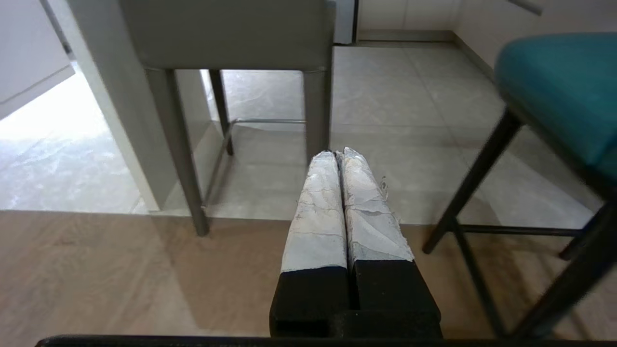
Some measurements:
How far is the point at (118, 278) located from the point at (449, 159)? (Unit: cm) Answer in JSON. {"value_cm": 123.8}
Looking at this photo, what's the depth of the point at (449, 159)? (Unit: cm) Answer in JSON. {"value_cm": 128.2}
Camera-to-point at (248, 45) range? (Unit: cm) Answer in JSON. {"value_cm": 58.6}
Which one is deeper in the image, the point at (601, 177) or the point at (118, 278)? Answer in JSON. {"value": "point at (118, 278)"}
